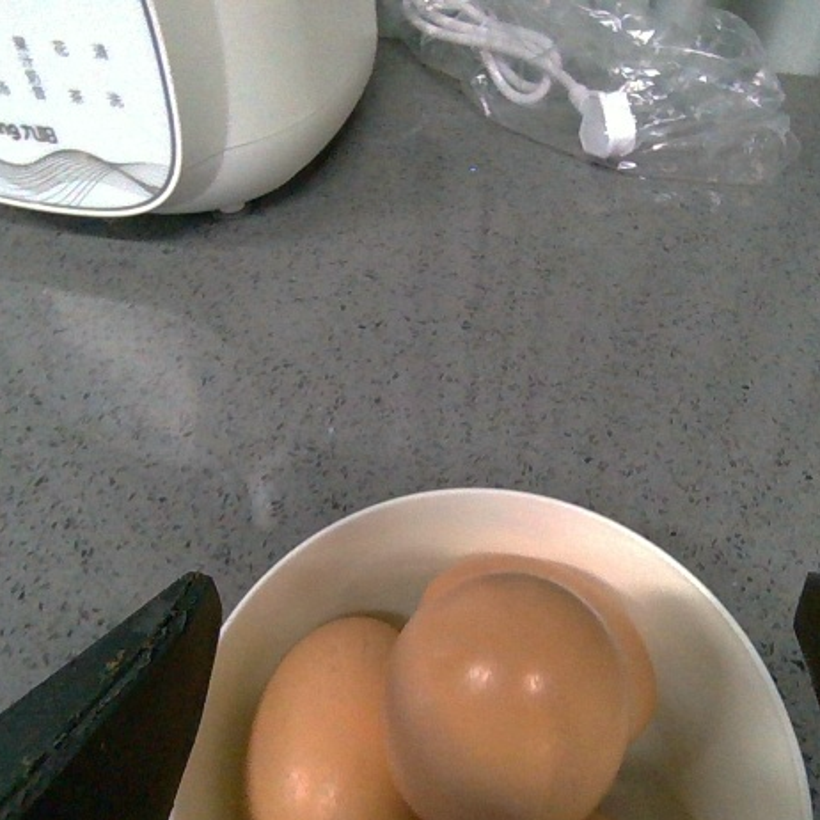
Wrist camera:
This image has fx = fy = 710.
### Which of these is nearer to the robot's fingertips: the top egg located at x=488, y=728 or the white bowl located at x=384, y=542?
the top egg

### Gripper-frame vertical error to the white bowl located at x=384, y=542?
down by 34 mm

